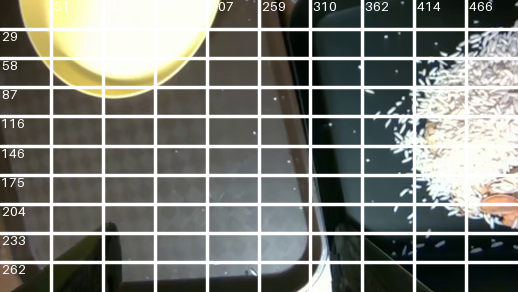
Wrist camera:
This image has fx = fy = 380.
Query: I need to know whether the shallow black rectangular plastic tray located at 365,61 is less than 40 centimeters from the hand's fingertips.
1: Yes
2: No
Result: 1
